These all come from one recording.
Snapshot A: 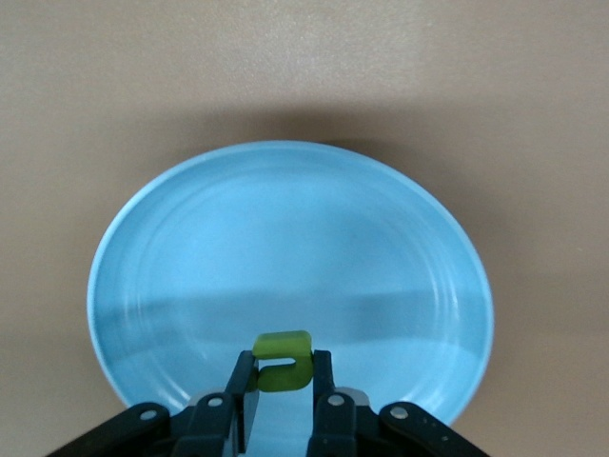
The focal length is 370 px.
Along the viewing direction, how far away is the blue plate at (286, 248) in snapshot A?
Around 18.5 centimeters
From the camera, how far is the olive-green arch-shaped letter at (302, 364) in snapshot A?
Around 14.8 centimeters
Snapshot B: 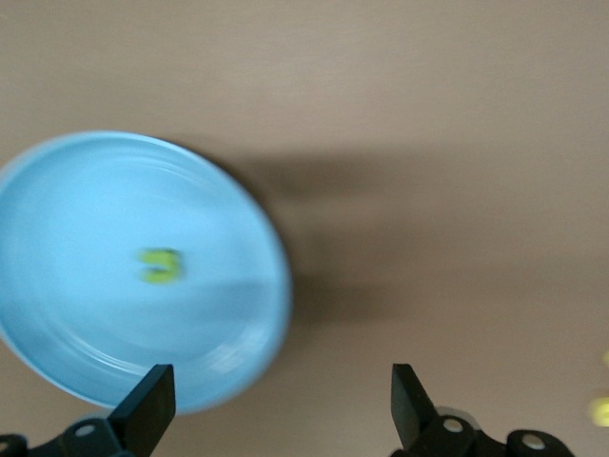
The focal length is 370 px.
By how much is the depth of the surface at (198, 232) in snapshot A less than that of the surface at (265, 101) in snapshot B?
4.7 centimeters
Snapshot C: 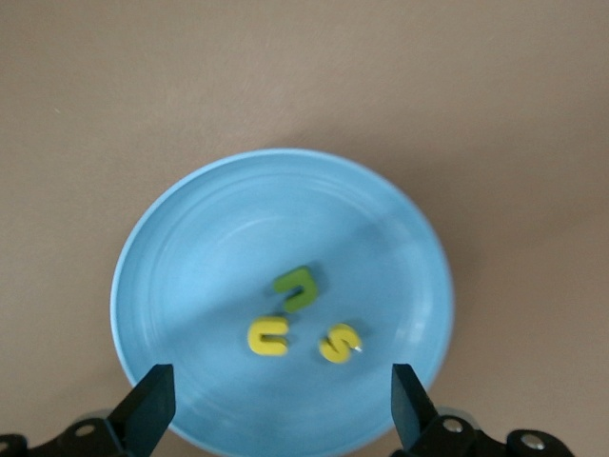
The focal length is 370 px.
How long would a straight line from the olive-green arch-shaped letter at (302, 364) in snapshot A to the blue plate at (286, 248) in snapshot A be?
Around 5.9 centimeters
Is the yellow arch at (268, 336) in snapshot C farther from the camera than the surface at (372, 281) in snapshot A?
Yes
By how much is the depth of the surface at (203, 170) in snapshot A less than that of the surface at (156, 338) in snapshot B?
10.9 centimeters
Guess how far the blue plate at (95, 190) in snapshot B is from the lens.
Around 23.9 centimeters
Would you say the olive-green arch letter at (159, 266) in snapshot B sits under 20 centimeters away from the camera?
No
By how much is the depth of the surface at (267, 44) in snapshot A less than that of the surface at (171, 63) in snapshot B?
6.5 centimeters
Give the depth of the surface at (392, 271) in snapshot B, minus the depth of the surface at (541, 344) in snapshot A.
5.6 centimeters
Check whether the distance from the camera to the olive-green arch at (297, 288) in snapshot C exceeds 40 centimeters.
No
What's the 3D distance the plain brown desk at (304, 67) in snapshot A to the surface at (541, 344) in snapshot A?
Around 19.6 centimeters
